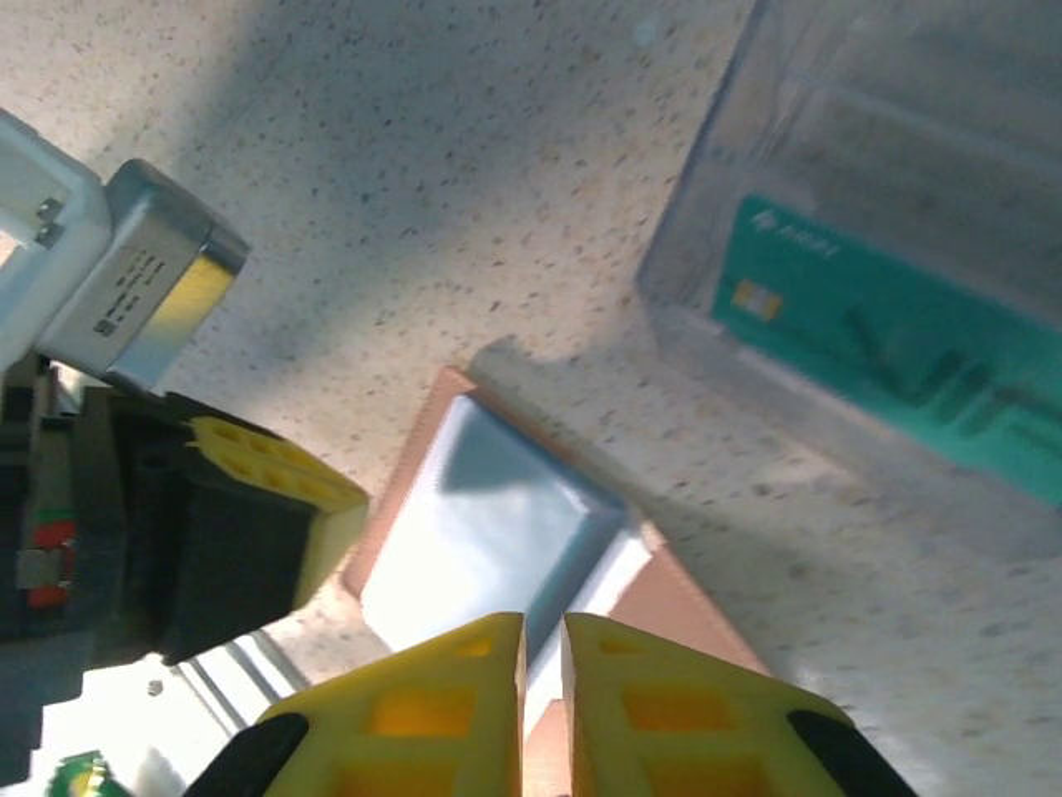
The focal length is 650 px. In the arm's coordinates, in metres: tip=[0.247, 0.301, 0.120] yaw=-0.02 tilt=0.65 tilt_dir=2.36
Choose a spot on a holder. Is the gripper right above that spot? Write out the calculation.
Holder: pixel (498, 532)
Going straight down, the gripper lands at: (723, 513)
Offset right in the image: about -0.069 m
Offset up in the image: about -0.009 m
Image right, in the arm's axes = (cos(yaw), sin(yaw)) = (cos(-0.02), sin(-0.02)) = (1.000, -0.020)
Image up, in the arm's axes = (-sin(yaw), cos(yaw)) = (0.020, 1.000)
Move = offset right * image right + offset up * image up = -0.069 * (1.000, -0.020) + (-0.009) * (0.020, 1.000) = (-0.069, -0.008) m
New position = tip + move = (0.247, 0.301) + (-0.069, -0.008) = (0.178, 0.293) m
Distance to move = sqrt((-0.069)^2 + (-0.008)^2) = 0.069 m
Lined up (within 0.02 m)? 0.069 >= 0.02, so no
